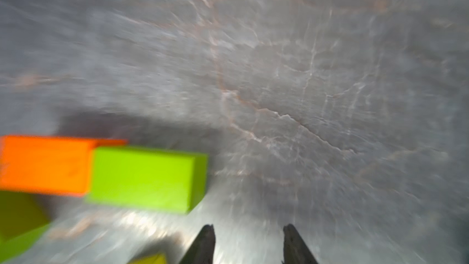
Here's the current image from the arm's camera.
- on the wrist cam picture how far up or down is the painted wooden orange brick at (36, 164) from where the fingers aim
Give it in millimetres.
- The painted wooden orange brick at (36, 164) is 23mm up.
- on the wrist cam picture how far up or down is the green brick at (143, 178) from where the fingers aim
Give it in millimetres.
- The green brick at (143, 178) is 18mm up.
- Checking: how far is the painted wooden orange brick at (36, 164) from my camera right now? Give it in millimetres.
- The depth is 110mm.
- Along the approach direction, how far is the green brick at (143, 178) past the fingertips? Give it in millimetres.
- The green brick at (143, 178) is 22mm ahead.
